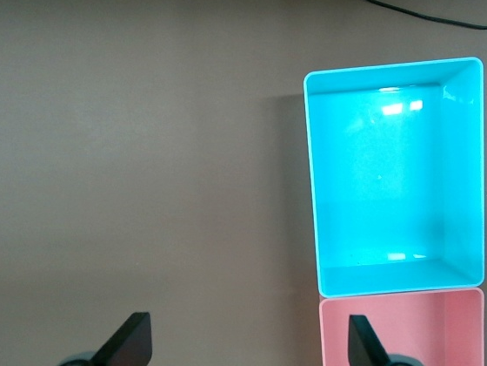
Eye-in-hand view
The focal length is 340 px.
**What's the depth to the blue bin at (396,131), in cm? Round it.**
Around 56 cm.

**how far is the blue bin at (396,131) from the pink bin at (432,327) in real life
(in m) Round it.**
Roughly 0.35 m.

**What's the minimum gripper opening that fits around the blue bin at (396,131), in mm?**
It's about 252 mm across.

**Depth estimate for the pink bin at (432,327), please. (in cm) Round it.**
The depth is 60 cm.

